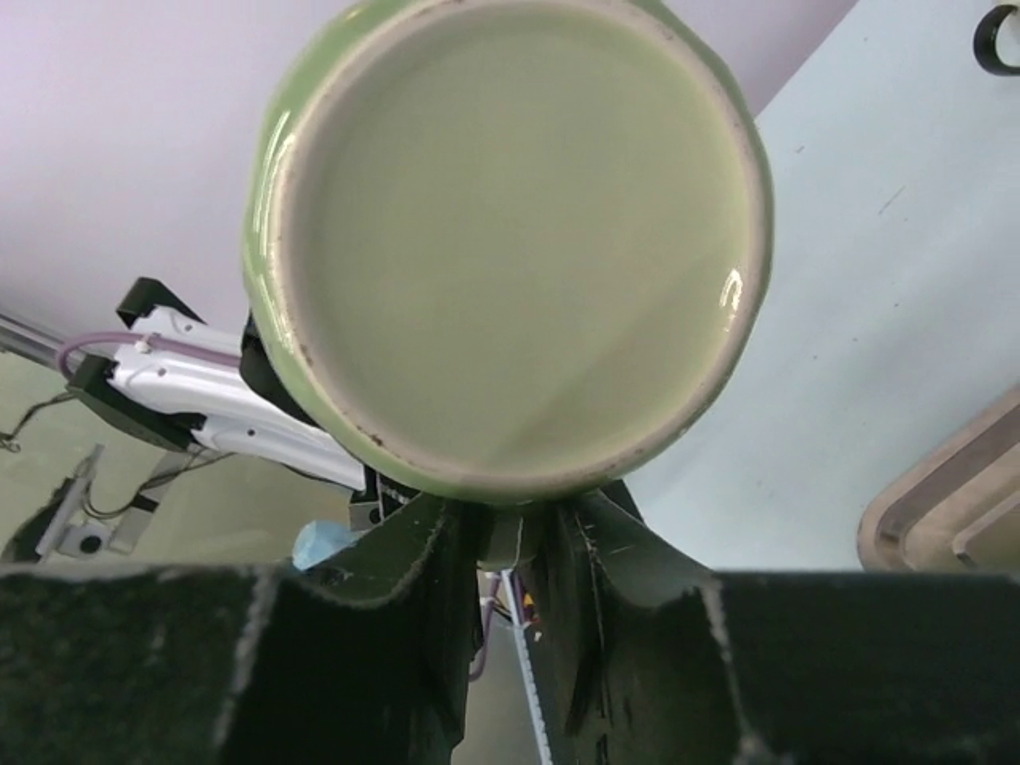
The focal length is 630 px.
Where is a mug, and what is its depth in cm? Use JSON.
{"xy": [507, 223], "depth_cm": 9.3}
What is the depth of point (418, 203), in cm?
9.2
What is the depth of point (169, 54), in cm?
56.7
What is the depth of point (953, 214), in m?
0.427
